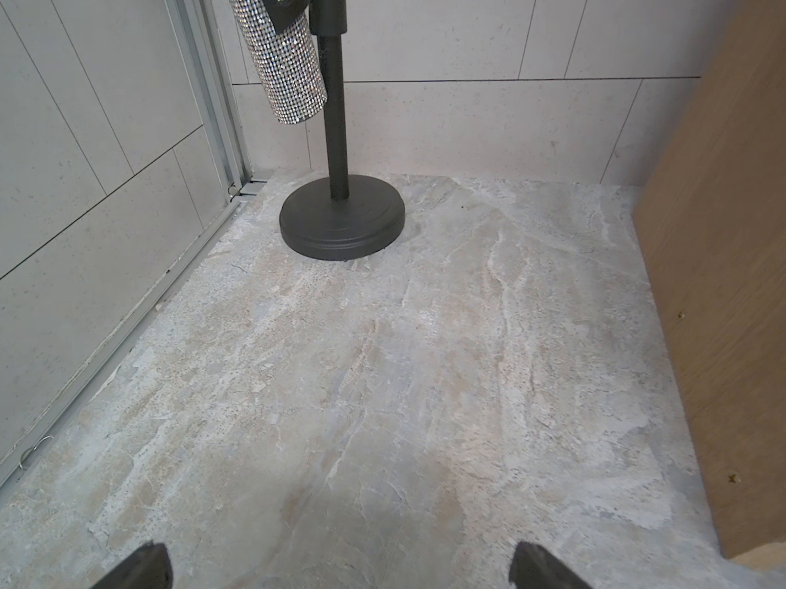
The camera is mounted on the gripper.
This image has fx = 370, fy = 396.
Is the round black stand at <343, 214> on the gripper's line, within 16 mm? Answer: No.
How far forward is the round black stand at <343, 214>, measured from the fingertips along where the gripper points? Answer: 265 mm.
